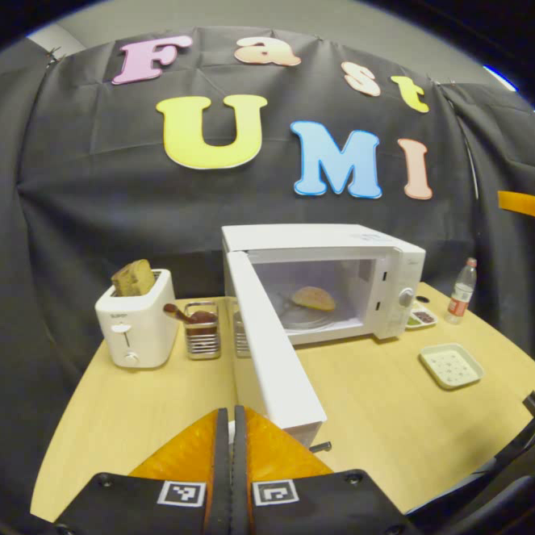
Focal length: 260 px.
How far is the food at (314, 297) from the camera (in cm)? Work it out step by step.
Actual size: about 11.2 cm
Edge pixels: (294, 294), (335, 302)
Apparent size = sqrt((335 - 294)^2 + (302 - 294)^2) = 42 px
Depth = focal length * actual size / apparent size = 260 * 11.2 / 42 = 69.3 cm
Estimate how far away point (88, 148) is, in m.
0.577
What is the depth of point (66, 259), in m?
0.704
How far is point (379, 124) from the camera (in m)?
0.663
